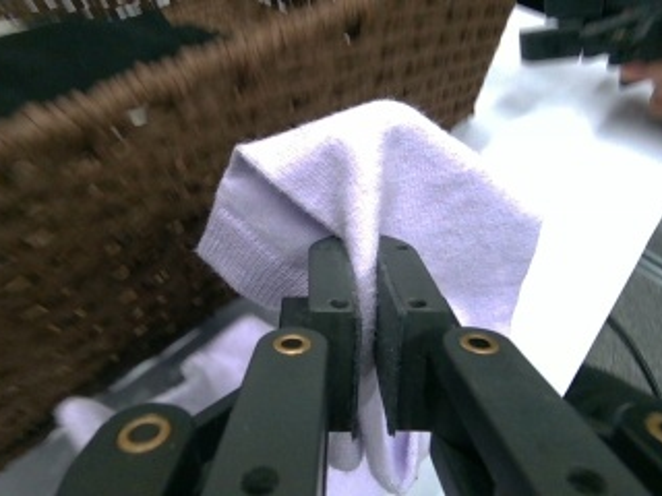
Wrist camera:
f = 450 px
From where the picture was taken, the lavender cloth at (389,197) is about 104 millimetres away.
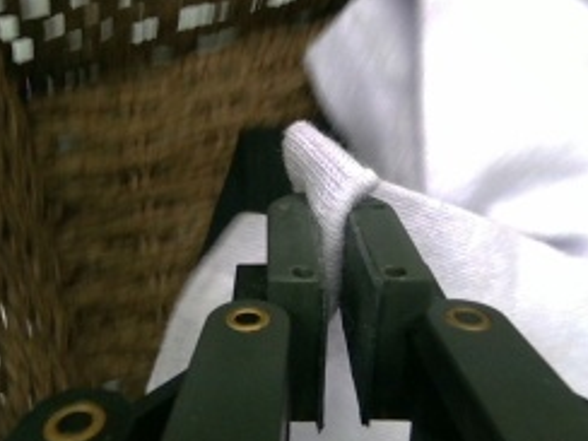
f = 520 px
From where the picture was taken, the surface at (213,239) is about 160 millimetres away.
